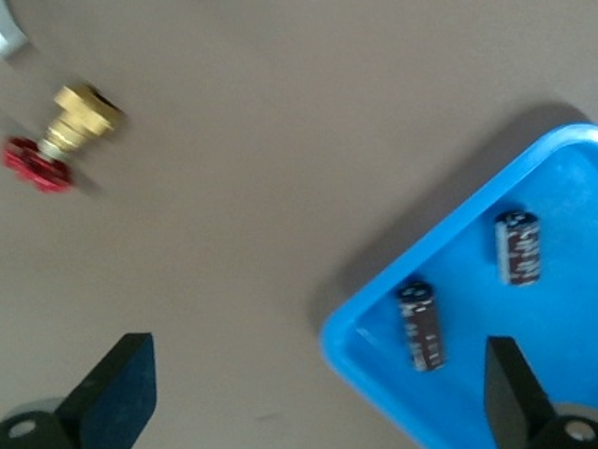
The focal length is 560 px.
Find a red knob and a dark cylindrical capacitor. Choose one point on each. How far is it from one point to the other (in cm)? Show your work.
Red knob: at (49, 175), depth ≈ 38.9 cm
Dark cylindrical capacitor: at (516, 228), depth ≈ 38.0 cm
Gap across the image ≈ 32.4 cm
Depth gap = 38.9 − 38.0 = 0.9 cm
Distance = √(gap across the image² + depth gap²) = √(32.4² + 0.9²) = 32.4 cm
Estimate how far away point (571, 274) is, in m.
0.419
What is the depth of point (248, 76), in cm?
39.3
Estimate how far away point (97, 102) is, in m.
0.394
